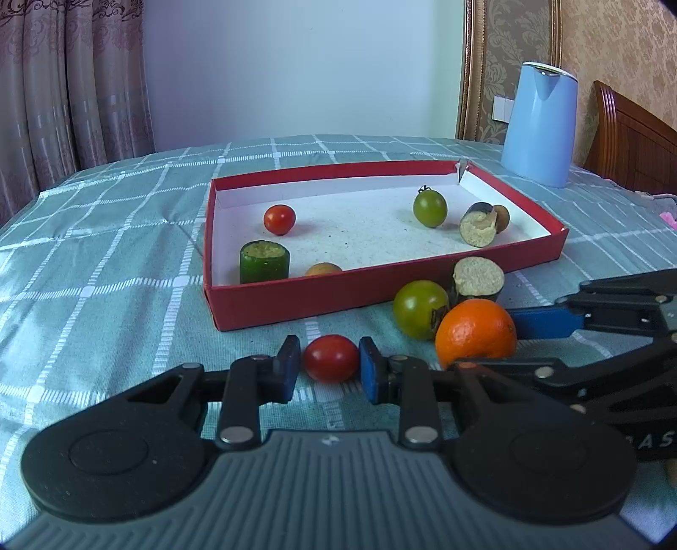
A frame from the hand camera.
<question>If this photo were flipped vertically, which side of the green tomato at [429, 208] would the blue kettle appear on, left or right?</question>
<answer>right</answer>
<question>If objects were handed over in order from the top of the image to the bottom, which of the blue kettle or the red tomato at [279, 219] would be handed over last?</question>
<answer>the red tomato</answer>
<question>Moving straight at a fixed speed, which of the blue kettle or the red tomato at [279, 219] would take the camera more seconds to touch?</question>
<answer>the blue kettle</answer>
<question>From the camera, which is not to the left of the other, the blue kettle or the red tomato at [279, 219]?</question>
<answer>the blue kettle</answer>
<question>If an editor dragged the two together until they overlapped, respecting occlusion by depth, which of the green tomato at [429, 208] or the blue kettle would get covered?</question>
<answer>the blue kettle</answer>
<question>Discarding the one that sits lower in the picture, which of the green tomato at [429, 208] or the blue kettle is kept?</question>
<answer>the blue kettle</answer>
